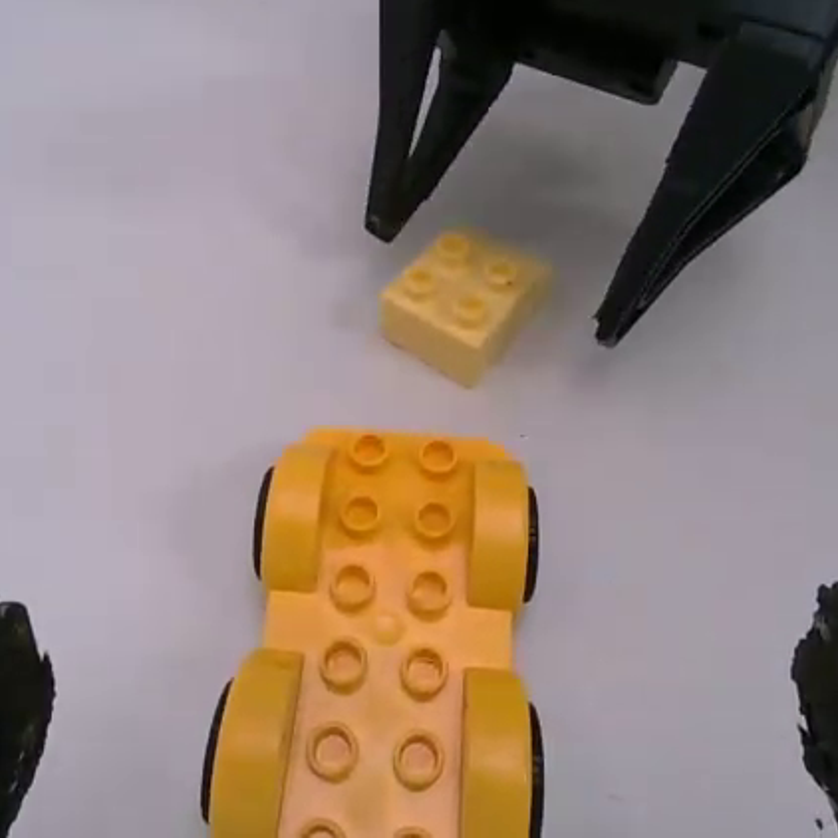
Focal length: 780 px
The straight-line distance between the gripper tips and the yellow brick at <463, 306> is 12.6 cm.
